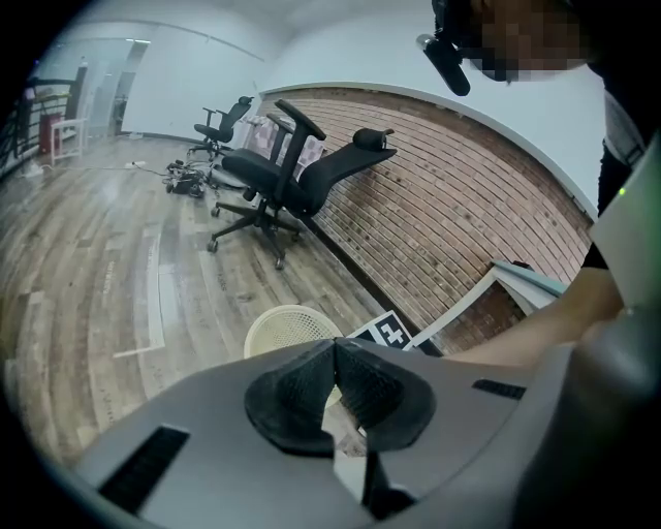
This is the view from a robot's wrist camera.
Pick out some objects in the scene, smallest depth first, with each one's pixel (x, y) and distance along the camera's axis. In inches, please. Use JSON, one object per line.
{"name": "black and white marker board", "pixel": [387, 330], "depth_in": 8.3}
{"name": "beige plastic basket", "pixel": [284, 325], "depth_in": 16.8}
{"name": "black office chair", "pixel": [277, 186], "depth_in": 24.1}

